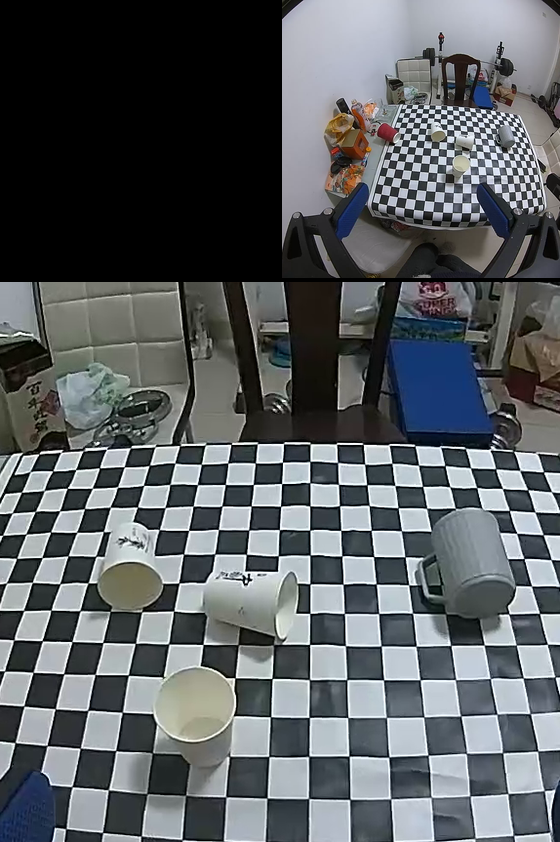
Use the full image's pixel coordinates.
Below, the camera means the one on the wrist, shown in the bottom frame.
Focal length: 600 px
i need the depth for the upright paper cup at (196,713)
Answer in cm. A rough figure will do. approximately 54 cm
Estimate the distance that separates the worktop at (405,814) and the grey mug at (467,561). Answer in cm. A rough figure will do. approximately 27 cm
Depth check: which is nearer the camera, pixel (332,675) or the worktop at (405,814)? the worktop at (405,814)
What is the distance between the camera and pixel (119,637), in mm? approximately 640 mm
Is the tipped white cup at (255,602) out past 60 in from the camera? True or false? false
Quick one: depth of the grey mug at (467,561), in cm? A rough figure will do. approximately 62 cm
